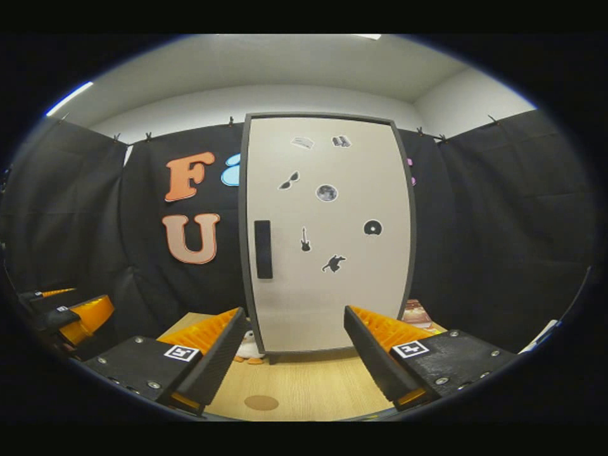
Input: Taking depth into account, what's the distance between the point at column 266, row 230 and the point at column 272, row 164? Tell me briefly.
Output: Roughly 16.5 centimetres in a straight line.
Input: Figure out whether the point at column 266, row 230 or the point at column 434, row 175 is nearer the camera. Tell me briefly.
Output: The point at column 266, row 230, it seems.
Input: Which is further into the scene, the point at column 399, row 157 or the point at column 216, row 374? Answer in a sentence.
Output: The point at column 399, row 157 is the farther one.
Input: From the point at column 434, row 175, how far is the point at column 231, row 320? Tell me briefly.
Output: Around 132.3 centimetres.
